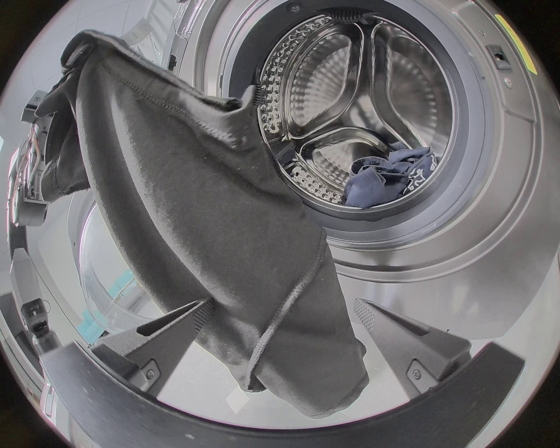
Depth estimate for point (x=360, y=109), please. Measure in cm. 29.2
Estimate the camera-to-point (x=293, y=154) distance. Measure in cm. 48.5
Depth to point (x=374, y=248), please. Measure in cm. 18.4
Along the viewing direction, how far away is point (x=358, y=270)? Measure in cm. 22.5
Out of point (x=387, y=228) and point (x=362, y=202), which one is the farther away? point (x=362, y=202)
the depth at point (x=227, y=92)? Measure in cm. 16.7
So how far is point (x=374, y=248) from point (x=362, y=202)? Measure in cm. 9.1
